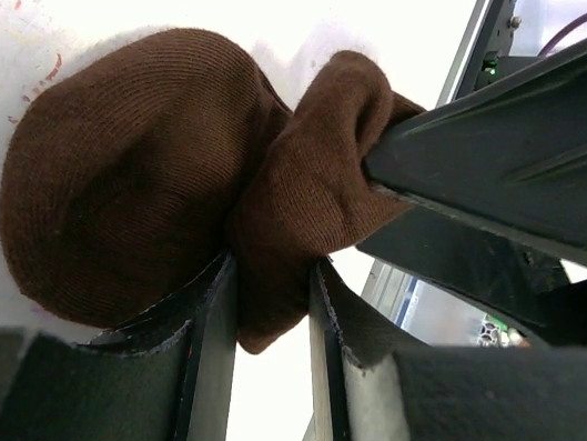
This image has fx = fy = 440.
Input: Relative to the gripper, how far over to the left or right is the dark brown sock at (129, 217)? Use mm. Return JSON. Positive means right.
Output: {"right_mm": -38}
